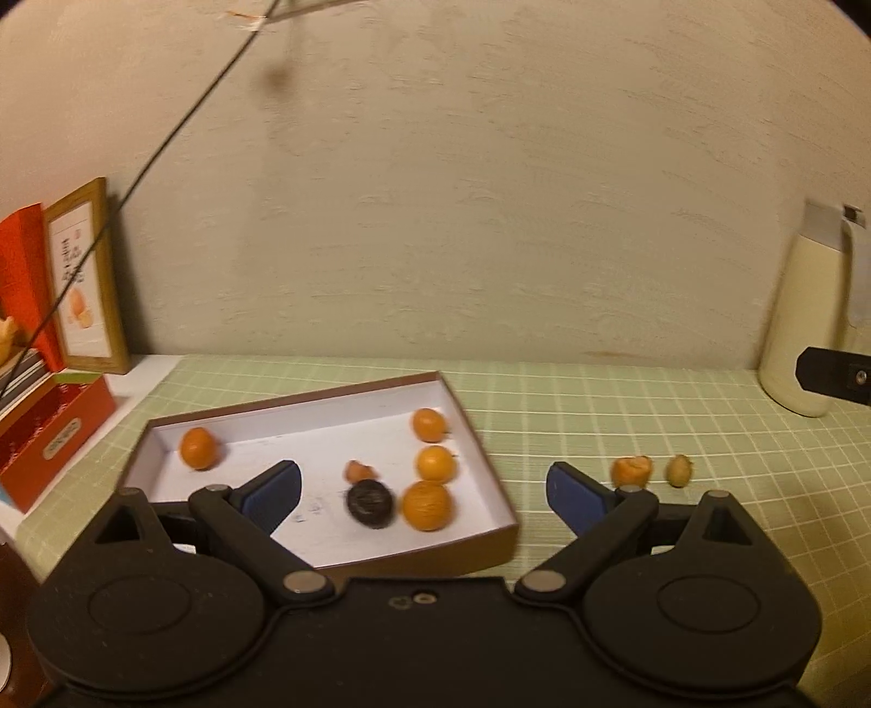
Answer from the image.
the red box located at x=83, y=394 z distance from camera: 40.5 centimeters
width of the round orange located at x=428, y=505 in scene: 3.8 centimeters
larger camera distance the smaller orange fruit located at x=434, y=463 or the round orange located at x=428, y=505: the smaller orange fruit
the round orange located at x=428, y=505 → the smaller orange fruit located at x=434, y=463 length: 4.9 centimeters
